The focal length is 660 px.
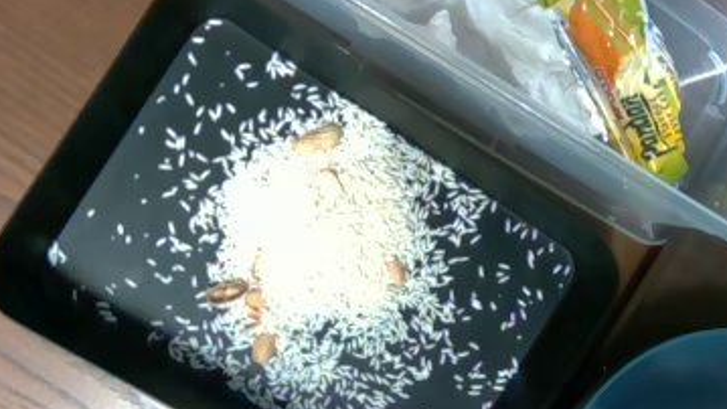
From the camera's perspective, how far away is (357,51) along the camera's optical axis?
0.356 m

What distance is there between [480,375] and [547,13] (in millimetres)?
198

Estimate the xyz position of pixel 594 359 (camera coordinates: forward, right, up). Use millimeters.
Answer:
(371, 137, -91)

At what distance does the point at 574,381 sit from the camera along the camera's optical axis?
368 mm

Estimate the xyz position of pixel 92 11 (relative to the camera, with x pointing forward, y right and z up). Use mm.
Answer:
(360, -136, 97)

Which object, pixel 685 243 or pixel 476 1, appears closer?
pixel 476 1

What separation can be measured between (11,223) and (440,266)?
218mm

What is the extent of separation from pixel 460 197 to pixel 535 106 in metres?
0.092

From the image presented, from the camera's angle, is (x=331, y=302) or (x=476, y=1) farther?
(x=331, y=302)

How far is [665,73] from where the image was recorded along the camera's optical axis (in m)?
0.344

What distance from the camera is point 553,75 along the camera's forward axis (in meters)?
0.339

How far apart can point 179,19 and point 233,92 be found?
44 mm

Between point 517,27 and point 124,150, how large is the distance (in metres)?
0.209

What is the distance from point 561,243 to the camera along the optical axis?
37.1 centimetres

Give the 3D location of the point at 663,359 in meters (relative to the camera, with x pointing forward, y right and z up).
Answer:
(0.361, 0.175, -0.090)

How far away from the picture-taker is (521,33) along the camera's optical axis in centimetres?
33.0

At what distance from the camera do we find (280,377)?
14.13 inches

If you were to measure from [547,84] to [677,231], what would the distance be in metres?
0.128

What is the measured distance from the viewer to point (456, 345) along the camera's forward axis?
36.5cm

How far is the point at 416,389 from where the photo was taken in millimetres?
363

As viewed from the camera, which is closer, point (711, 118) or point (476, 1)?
point (476, 1)
